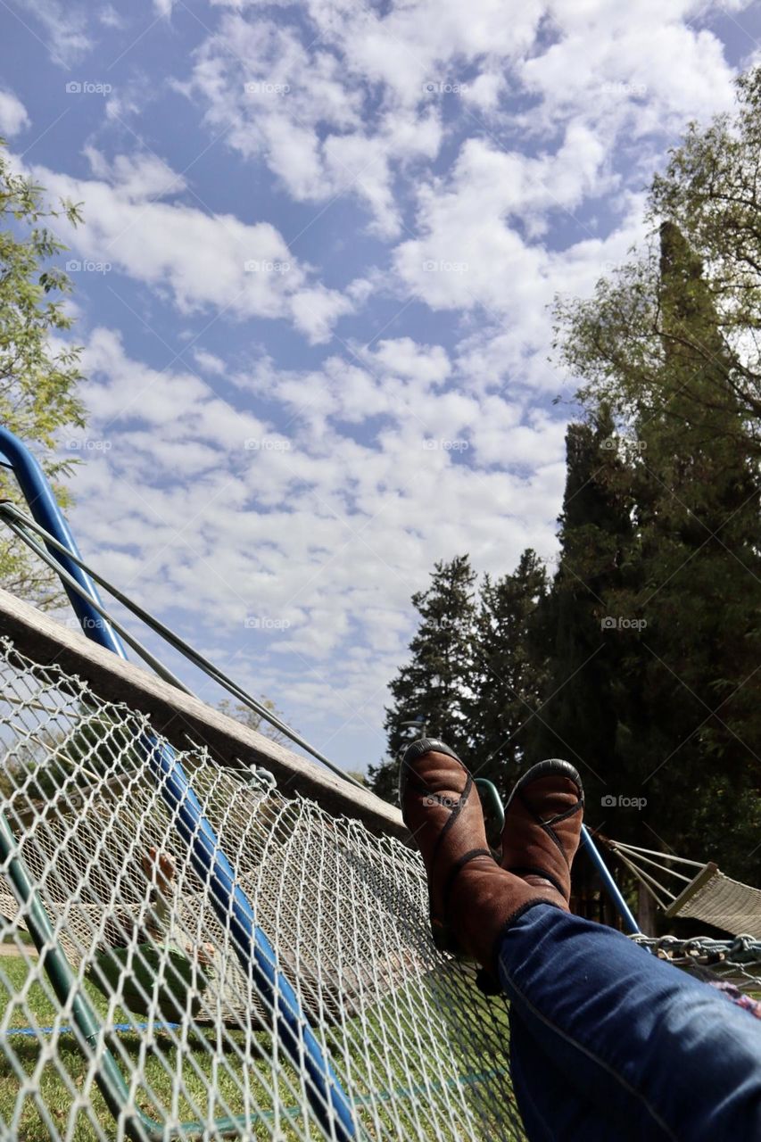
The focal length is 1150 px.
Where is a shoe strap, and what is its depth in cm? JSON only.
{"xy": [457, 872], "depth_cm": 116.5}
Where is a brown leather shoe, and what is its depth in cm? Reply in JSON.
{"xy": [459, 855], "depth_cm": 118.5}
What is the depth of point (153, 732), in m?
1.270
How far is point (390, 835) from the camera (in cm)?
149.2
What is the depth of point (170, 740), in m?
1.298
